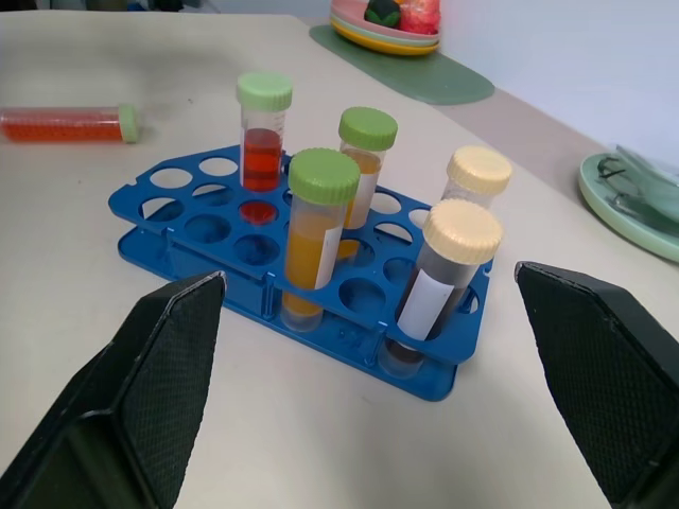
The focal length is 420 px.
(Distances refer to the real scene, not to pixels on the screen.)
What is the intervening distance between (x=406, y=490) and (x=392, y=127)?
19.2cm

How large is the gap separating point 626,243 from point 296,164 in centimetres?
37.7

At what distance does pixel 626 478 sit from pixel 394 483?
0.16 m

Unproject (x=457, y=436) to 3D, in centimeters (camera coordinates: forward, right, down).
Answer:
(23.1, 6.9, 10.1)

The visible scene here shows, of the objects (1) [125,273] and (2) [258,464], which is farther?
(1) [125,273]

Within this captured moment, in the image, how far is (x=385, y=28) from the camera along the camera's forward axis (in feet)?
2.10

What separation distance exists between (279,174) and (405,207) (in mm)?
94

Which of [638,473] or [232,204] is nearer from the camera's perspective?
[638,473]

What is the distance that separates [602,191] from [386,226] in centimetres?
29.1

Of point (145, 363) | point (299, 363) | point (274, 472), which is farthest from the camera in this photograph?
point (299, 363)

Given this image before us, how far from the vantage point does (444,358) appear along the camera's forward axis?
0.21 meters

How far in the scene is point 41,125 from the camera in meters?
0.34

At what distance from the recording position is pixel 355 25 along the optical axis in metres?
0.64

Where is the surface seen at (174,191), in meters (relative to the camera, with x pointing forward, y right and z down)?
(0.275, -0.106, -0.043)

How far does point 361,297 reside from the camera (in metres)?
0.24

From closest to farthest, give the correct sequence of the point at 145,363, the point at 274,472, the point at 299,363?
the point at 145,363 → the point at 274,472 → the point at 299,363

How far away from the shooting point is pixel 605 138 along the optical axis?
0.57 m

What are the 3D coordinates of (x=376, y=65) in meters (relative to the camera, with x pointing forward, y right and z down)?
(0.638, 0.063, -0.294)

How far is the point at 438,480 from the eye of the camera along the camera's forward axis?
21.1 centimetres

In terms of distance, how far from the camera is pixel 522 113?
1.995 feet

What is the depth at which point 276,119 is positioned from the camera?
0.25 m

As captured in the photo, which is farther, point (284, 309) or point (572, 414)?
point (284, 309)

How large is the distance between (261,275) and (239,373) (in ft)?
0.19
